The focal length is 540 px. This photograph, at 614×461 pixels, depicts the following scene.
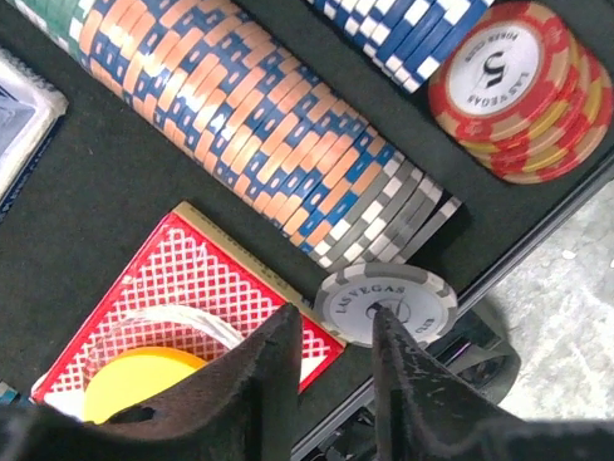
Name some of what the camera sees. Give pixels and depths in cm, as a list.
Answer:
- yellow disc [136, 379]: 15.8 cm
- red-backed deck [192, 273]: 16.1 cm
- grey-and-white chip [399, 297]: 14.3 cm

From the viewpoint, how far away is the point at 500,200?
5.73 inches

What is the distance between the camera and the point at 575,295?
0.662 feet

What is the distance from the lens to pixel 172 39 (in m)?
0.133

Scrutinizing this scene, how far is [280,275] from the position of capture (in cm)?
16.5

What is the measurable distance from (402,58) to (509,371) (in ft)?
0.417

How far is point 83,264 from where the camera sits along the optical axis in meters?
0.177

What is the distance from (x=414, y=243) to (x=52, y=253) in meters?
0.115

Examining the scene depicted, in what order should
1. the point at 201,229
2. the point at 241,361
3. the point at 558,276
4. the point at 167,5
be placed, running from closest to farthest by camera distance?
the point at 241,361 → the point at 167,5 → the point at 201,229 → the point at 558,276

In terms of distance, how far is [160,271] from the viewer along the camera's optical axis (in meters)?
0.163

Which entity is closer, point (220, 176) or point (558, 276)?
point (220, 176)

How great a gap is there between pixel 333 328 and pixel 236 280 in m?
0.031

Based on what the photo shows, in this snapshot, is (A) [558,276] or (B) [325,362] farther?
(A) [558,276]

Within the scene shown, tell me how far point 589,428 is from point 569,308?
193 millimetres

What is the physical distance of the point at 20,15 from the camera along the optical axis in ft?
0.510

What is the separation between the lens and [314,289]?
0.165m

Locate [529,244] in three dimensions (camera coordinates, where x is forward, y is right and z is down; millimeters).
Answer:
(146, 62, 4)

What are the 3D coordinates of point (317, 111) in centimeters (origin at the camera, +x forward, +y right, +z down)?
(13.7, 0.3, -3.0)
